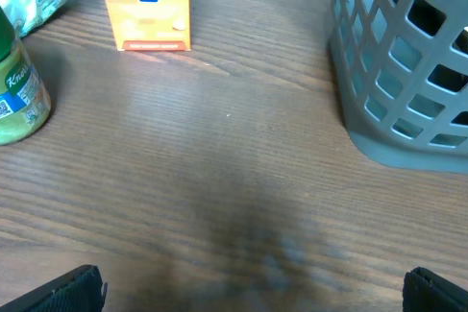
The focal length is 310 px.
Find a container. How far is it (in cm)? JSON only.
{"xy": [430, 110], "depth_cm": 21.5}
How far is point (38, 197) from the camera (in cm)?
20.1
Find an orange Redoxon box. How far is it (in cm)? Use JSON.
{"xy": [150, 22], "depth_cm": 27.0}
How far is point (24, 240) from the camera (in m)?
0.185
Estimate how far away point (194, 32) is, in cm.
31.9
